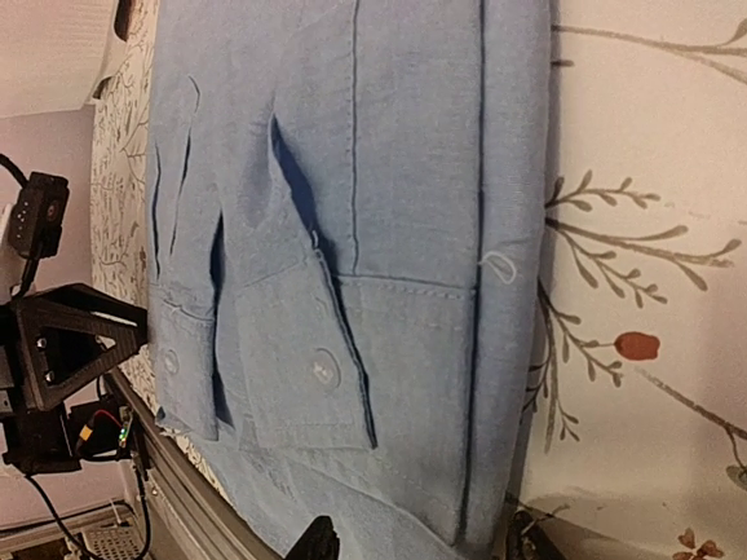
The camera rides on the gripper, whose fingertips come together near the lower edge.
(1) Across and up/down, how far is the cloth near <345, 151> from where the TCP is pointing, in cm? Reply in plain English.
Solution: You point straight at the cloth near <345, 151> after moving 1.8 cm left and 7.8 cm up.
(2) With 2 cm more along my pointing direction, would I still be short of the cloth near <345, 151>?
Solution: Yes
